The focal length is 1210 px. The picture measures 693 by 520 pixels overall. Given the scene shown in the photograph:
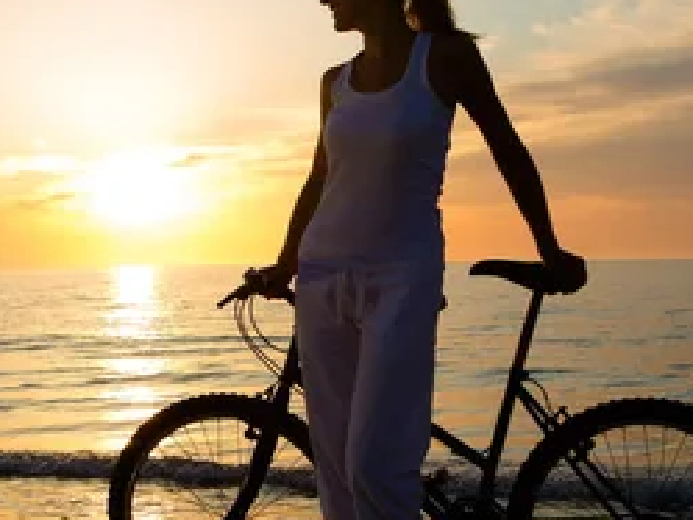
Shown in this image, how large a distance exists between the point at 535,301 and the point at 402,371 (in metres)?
0.65

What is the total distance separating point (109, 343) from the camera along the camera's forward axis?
44.4 m

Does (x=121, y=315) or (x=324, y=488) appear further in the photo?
(x=121, y=315)

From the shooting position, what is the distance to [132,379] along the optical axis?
30.1 metres

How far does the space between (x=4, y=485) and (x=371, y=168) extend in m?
9.49

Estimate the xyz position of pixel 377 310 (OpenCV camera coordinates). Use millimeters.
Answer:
(99, 164, 3935)

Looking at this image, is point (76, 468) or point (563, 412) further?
point (76, 468)

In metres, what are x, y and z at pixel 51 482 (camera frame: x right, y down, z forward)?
(-3.10, 2.34, 12.50)

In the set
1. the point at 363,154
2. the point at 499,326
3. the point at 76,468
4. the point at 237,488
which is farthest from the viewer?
the point at 499,326

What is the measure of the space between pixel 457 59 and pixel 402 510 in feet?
4.86

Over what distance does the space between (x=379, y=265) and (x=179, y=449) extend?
146 centimetres

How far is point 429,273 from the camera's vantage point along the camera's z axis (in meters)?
3.91

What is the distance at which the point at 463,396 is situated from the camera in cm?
2536

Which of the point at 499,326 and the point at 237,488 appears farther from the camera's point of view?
the point at 499,326

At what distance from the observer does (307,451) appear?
4.56m

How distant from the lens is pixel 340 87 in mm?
4047

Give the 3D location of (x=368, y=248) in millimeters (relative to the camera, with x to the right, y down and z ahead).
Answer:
(71, -35, 3922)

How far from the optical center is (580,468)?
13.9 feet

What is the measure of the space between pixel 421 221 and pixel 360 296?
12.7 inches

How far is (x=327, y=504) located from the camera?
4.25m

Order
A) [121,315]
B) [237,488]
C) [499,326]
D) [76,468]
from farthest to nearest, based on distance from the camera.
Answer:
1. [121,315]
2. [499,326]
3. [76,468]
4. [237,488]

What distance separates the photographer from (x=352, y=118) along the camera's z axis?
12.8 ft

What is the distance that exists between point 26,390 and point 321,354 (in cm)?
2298
